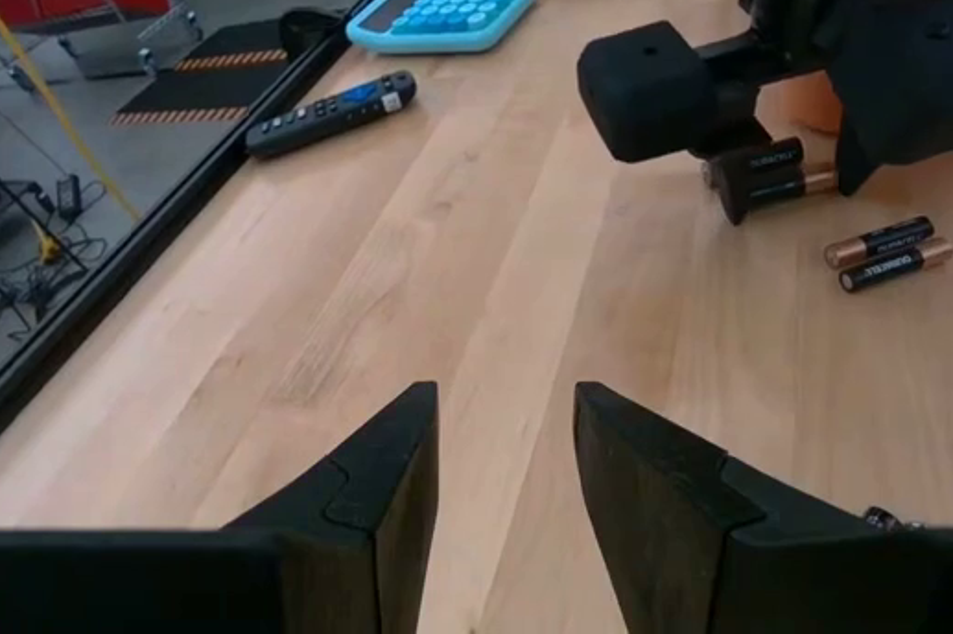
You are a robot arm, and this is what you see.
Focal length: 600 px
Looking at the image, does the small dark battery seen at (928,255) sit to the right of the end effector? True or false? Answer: true
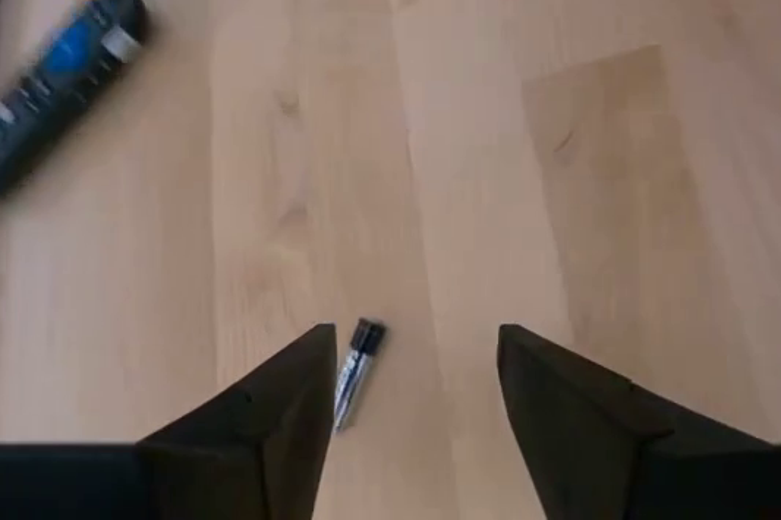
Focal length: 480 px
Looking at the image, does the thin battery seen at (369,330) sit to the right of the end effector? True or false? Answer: false
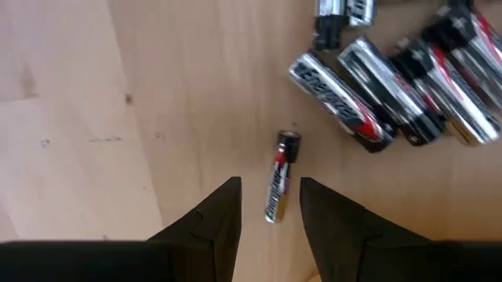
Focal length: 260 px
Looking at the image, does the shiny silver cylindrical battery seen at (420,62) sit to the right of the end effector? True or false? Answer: true
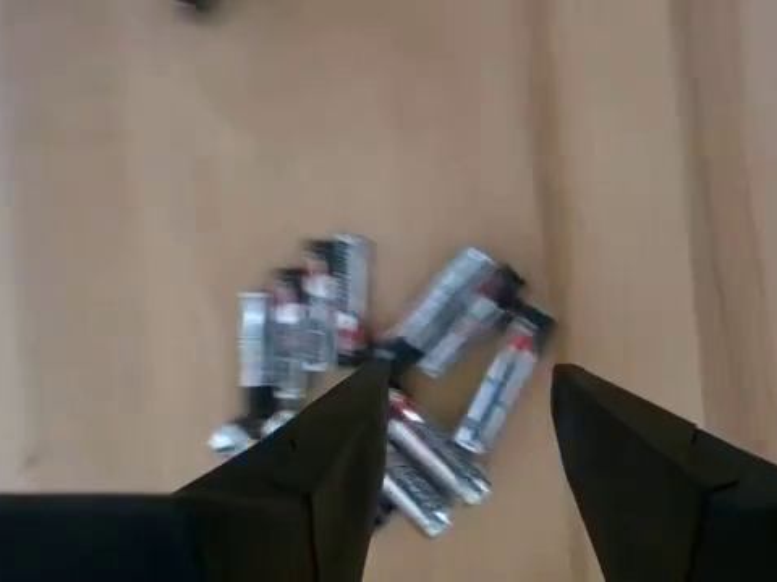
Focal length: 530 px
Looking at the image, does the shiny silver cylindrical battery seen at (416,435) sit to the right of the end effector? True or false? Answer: false
